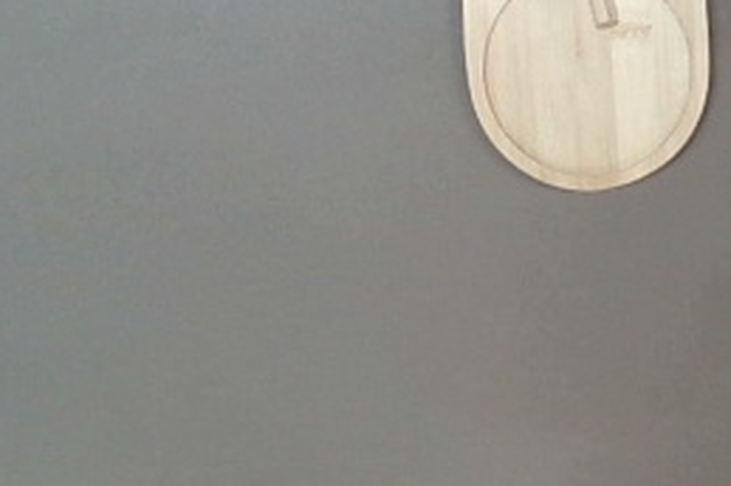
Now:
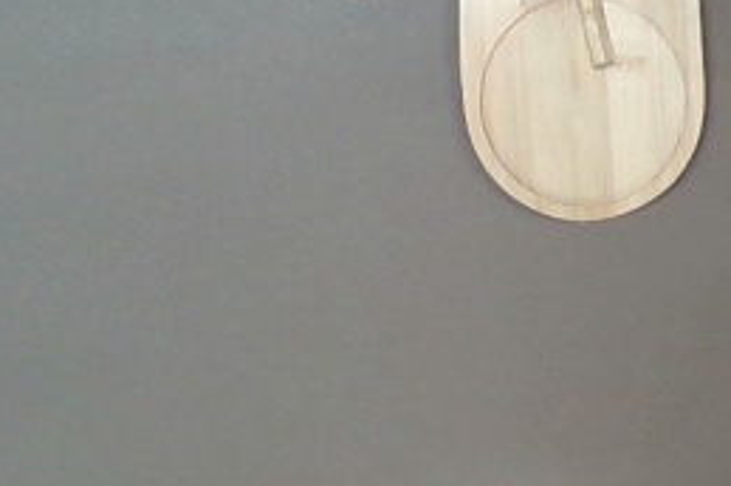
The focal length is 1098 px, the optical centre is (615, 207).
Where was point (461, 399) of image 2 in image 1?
[464, 371]
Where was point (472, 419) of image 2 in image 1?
[475, 391]
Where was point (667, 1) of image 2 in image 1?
out of view
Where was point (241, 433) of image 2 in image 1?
[243, 404]
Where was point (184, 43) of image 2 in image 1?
[187, 11]
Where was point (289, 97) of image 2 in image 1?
[291, 66]
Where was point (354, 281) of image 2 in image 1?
[357, 251]
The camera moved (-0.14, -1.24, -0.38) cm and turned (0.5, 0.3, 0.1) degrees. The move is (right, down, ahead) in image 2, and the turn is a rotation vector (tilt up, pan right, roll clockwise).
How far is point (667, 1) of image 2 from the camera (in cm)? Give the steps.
Match in image 1: out of view, so can't triangulate
Estimated depth ~ 61.4 cm
